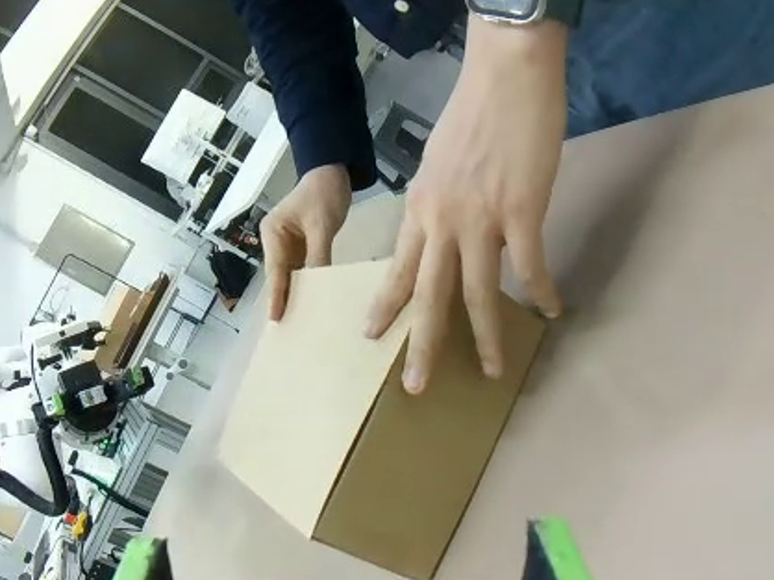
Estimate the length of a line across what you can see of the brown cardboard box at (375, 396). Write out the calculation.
True size ≈ 13.5 cm
Opposite edges: (314, 537), (409, 319)
Size in pixels = √((409 - 314)² + (537 - 319)²) = 238 px
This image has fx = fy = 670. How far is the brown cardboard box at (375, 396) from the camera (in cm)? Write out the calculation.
Distance = focal length × true size / size in pixels = 670 × 13.5 / 238 = 38.0 cm
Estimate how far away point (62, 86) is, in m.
5.509
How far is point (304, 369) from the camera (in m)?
0.493
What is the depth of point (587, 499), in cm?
31.3
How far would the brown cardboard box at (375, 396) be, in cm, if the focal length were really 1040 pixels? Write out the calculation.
Distance = focal length × true size / size in pixels = 1040 × 13.5 / 238 = 59.0 cm
